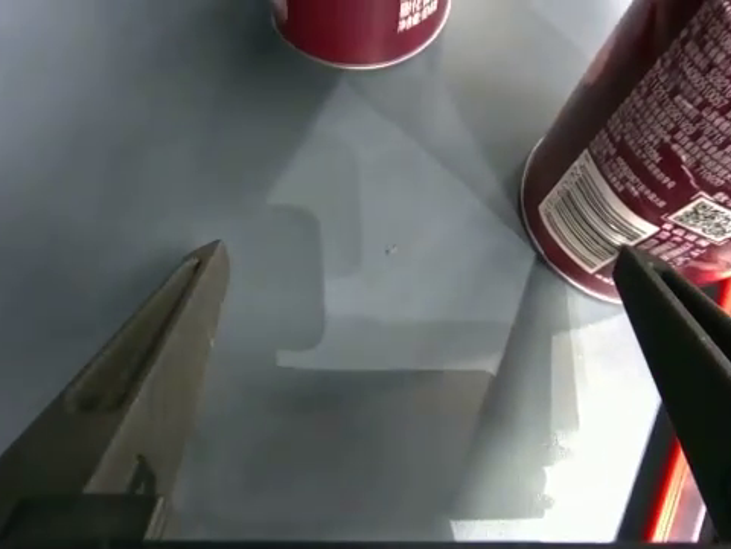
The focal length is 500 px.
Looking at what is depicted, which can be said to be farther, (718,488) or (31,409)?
(31,409)

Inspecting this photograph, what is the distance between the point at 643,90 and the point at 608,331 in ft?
0.260

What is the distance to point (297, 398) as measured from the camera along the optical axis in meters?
0.143

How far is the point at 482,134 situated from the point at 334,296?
0.243 ft

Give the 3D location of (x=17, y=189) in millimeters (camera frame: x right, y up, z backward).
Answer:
(-112, 27, -164)

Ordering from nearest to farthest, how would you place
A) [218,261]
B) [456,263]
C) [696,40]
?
[696,40], [218,261], [456,263]

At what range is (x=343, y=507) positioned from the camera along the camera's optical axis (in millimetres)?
134

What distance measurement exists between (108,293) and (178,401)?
0.073 meters

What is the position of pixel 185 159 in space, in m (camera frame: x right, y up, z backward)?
(-0.059, 0.038, -0.165)

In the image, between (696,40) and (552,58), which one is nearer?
(696,40)

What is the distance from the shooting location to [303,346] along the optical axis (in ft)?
0.485

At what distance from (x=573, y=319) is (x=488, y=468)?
52mm

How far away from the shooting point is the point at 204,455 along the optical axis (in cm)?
14.0

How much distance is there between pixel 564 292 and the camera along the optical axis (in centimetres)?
15.1

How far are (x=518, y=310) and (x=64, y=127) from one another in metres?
0.161

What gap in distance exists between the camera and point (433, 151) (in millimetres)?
165

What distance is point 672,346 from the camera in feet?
0.324

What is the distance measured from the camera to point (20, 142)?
0.169m

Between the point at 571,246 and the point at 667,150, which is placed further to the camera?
the point at 571,246

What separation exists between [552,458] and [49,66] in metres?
0.209

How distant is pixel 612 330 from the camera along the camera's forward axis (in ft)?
0.488

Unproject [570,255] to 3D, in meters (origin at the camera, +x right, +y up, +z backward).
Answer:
(0.059, 0.005, -0.141)

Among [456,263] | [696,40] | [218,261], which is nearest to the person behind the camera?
[696,40]
